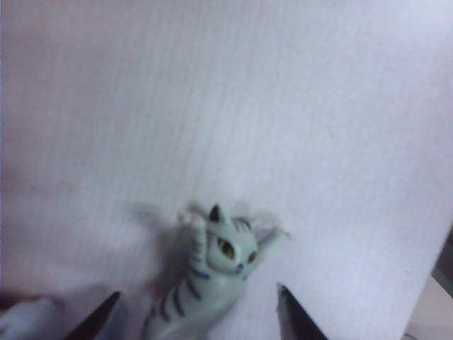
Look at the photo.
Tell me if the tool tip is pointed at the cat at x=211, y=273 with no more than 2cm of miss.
Yes.
